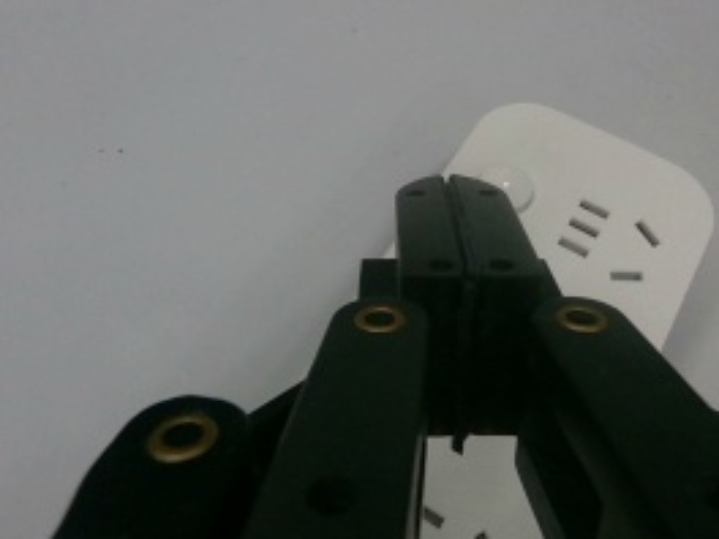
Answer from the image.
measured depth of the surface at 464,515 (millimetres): 122
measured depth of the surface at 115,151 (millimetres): 209
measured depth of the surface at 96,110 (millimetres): 218
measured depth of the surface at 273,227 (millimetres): 191
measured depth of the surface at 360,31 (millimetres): 225
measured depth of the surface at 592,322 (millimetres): 77
